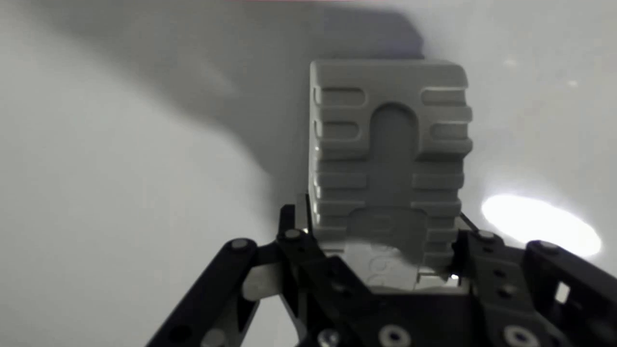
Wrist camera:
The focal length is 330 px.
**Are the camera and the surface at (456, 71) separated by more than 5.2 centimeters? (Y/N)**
Y

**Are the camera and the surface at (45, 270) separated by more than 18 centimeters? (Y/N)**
Y

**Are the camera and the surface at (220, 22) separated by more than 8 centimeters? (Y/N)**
Y

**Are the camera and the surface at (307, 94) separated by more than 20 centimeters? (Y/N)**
N

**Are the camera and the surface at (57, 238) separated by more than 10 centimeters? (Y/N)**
Y

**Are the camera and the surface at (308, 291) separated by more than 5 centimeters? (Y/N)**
Y

